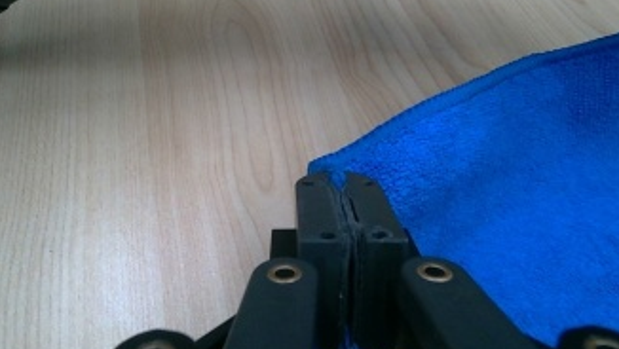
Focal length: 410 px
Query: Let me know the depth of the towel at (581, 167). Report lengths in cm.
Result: Its depth is about 18.6 cm.
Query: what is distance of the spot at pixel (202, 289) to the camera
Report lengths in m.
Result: It's 0.142 m away.
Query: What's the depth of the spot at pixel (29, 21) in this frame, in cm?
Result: Roughly 19.8 cm.
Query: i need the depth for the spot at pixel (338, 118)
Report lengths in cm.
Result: Roughly 19.0 cm from the viewpoint.
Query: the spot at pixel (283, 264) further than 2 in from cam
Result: yep
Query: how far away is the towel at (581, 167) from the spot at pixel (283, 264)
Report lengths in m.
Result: They're about 0.171 m apart.
